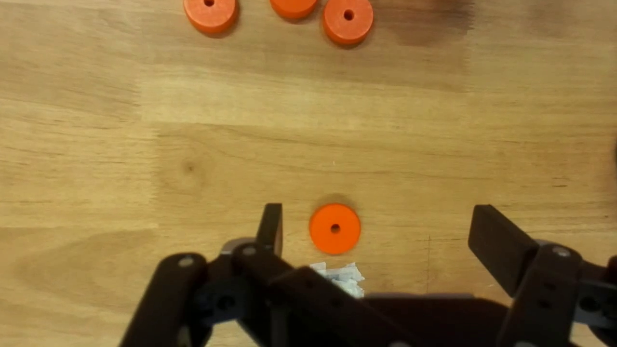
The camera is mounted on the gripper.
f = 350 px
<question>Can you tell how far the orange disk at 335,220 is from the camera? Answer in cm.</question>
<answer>25.4 cm</answer>
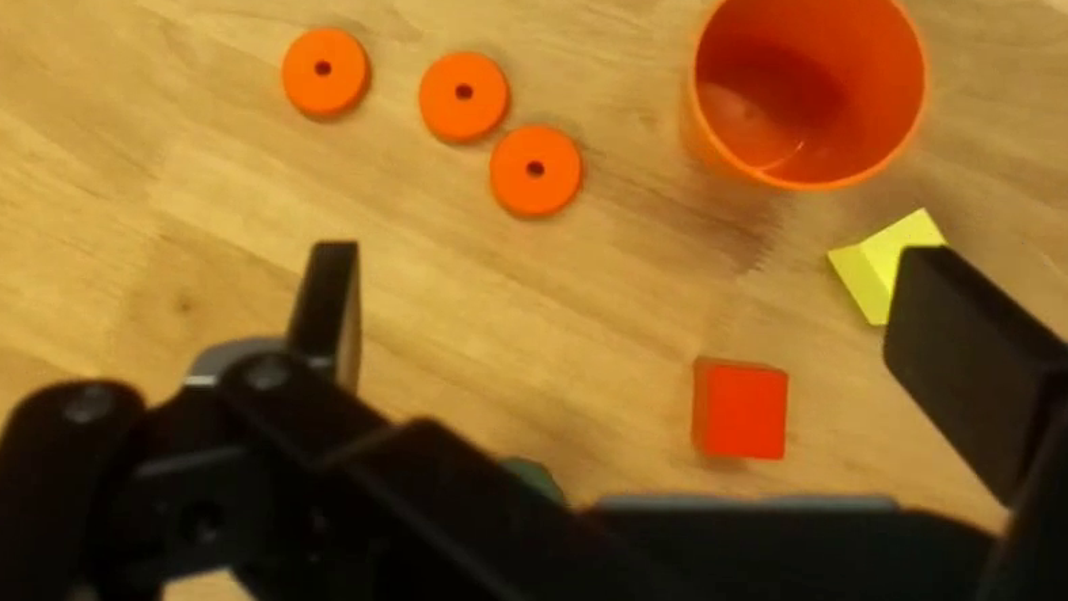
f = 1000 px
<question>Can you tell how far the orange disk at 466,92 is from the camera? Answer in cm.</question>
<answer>41.8 cm</answer>
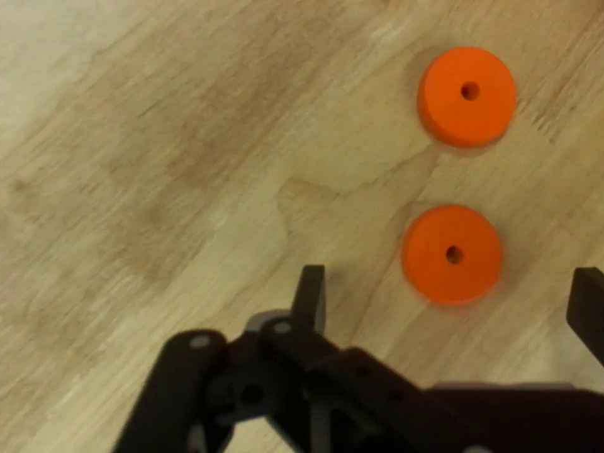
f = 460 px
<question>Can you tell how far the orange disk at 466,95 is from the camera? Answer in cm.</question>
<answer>17.7 cm</answer>
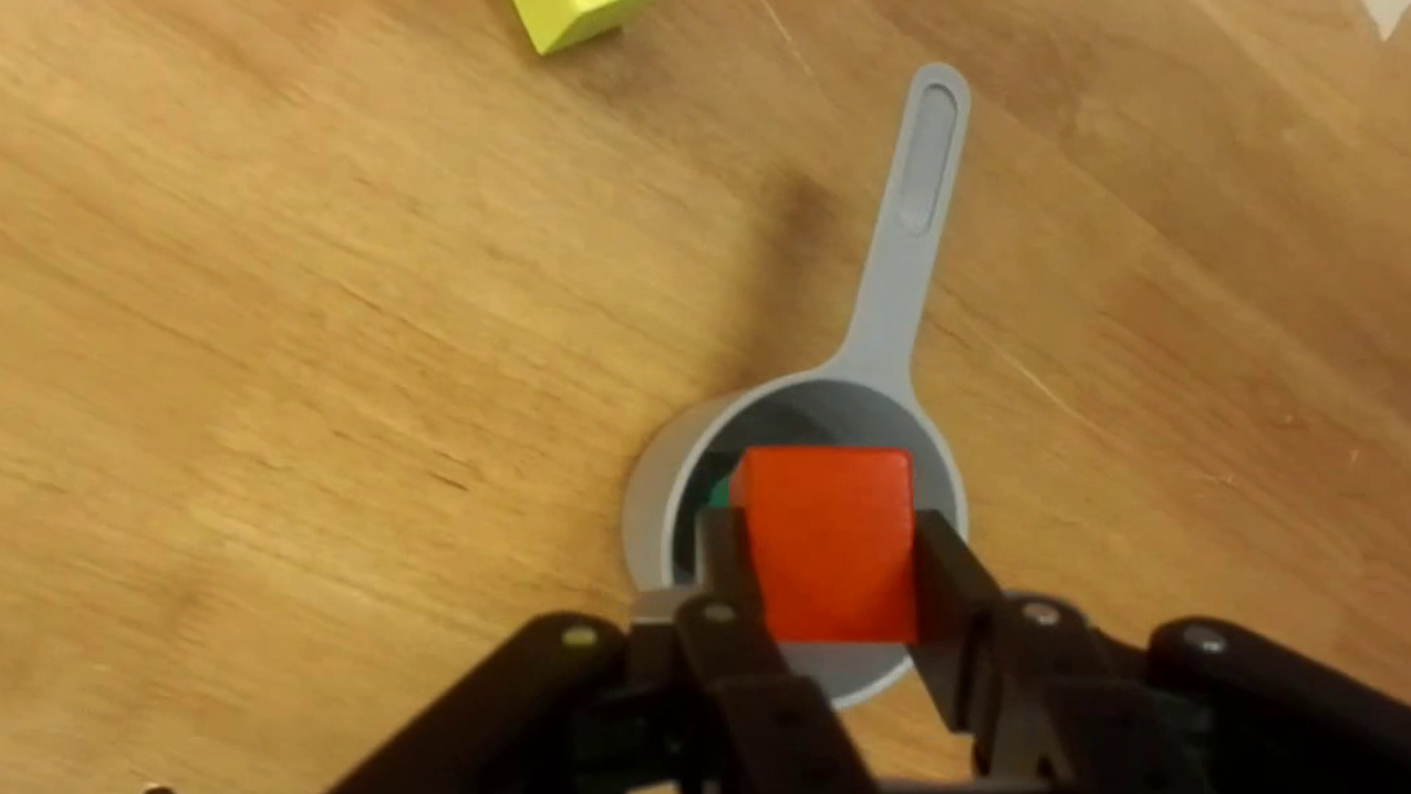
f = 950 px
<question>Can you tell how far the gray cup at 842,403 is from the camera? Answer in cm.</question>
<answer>25.2 cm</answer>
